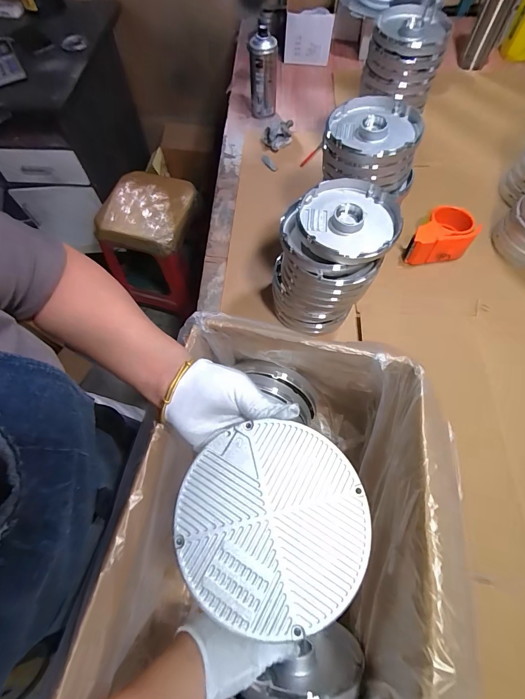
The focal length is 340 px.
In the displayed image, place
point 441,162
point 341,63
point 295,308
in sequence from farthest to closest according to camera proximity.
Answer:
point 341,63
point 441,162
point 295,308

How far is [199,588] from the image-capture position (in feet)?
0.778

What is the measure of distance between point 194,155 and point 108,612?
140.9cm

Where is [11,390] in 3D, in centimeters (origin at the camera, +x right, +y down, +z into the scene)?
(-14.9, 2.4, 20.1)

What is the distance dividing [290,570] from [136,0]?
4.934 ft

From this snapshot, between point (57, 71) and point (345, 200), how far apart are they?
0.925 m

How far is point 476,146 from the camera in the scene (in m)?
0.804

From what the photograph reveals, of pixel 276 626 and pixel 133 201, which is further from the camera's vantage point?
pixel 133 201

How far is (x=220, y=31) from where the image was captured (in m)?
1.052

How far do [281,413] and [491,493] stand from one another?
0.523 m

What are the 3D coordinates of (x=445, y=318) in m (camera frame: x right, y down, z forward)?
(0.318, -0.054, 0.600)

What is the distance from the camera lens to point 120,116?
1.167 m

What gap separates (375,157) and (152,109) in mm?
1160

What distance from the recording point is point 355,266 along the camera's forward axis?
44.1 centimetres

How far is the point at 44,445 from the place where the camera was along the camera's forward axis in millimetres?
206

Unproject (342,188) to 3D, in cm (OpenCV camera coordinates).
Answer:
(11.3, -22.9, 47.9)

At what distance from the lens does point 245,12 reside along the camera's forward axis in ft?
3.234

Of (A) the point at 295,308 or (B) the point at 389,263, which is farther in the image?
(B) the point at 389,263

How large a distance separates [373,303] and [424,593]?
0.436m

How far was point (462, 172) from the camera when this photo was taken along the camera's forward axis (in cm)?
77.5

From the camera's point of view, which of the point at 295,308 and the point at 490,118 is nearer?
the point at 295,308

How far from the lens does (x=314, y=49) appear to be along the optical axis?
35.41 inches

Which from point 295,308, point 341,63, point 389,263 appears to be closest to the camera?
point 295,308
